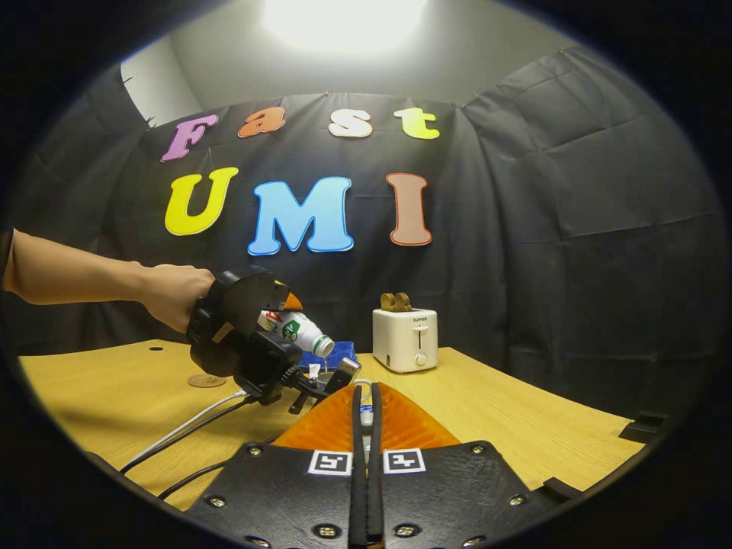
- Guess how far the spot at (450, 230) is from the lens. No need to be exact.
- 82 cm
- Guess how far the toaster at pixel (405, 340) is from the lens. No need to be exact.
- 52 cm
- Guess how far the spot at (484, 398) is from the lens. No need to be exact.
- 32 cm
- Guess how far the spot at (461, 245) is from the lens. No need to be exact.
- 79 cm
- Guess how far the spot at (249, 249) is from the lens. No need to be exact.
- 75 cm
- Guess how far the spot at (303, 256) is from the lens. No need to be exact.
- 77 cm
